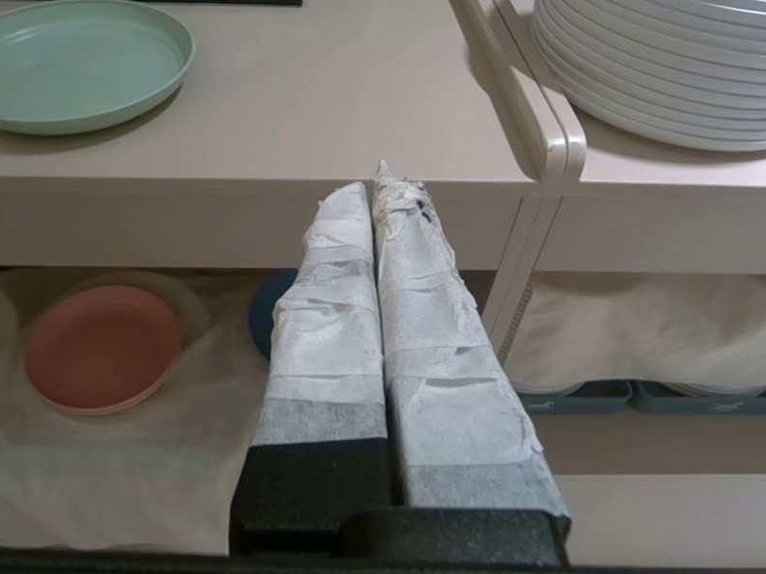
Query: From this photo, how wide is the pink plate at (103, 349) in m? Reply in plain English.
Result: I'd say 0.196 m.
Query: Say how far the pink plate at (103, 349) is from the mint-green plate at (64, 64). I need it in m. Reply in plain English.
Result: Somewhere around 0.415 m.
